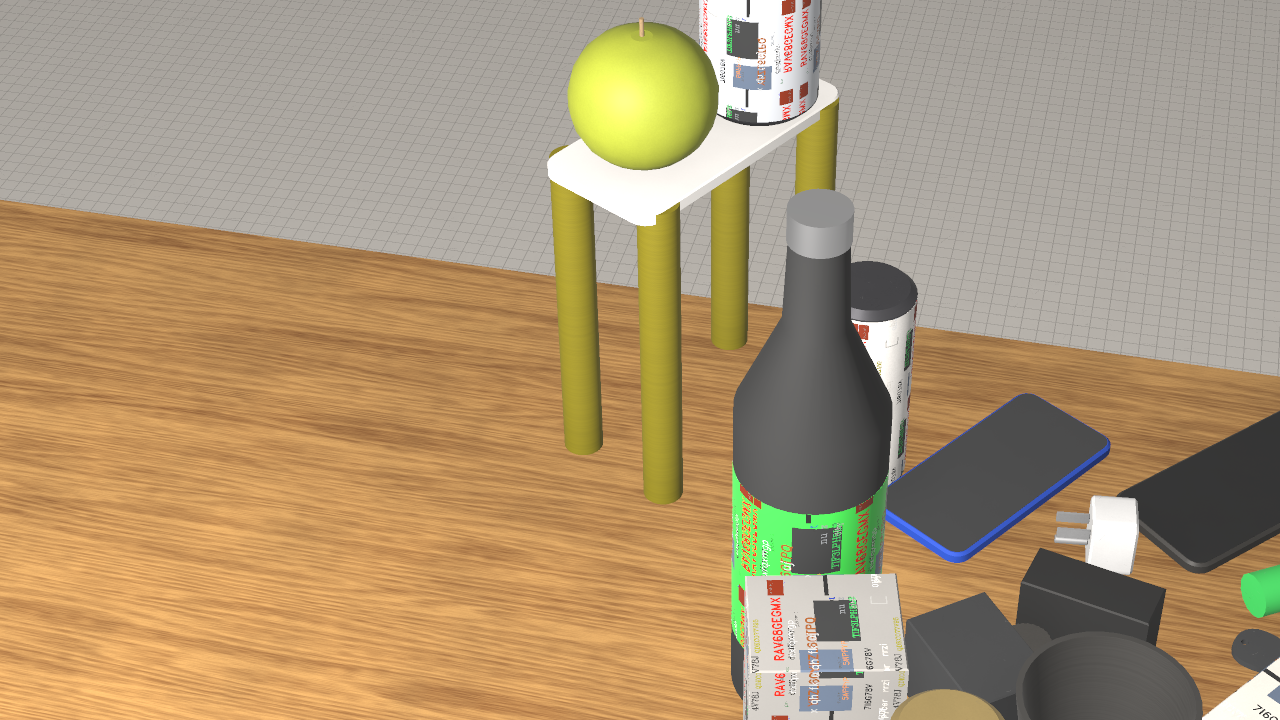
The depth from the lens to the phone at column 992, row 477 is 127.0 centimeters.
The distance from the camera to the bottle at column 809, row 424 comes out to 101.6 centimeters.
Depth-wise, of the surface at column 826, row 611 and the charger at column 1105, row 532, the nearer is the surface at column 826, row 611.
